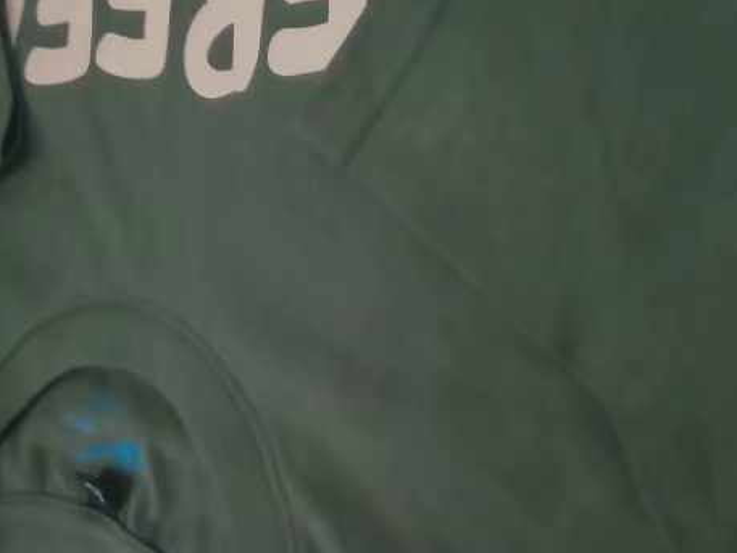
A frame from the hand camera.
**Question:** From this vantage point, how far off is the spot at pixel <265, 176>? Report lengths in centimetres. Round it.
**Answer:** About 27 centimetres

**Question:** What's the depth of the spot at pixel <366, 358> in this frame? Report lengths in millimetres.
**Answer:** About 247 millimetres

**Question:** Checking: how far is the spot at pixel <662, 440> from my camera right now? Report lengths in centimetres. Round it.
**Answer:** About 20 centimetres

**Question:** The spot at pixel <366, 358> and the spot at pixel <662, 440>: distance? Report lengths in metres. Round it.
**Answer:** About 0.08 metres

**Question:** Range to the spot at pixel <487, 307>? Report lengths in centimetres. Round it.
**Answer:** About 23 centimetres

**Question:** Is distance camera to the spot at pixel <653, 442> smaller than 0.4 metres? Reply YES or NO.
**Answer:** YES

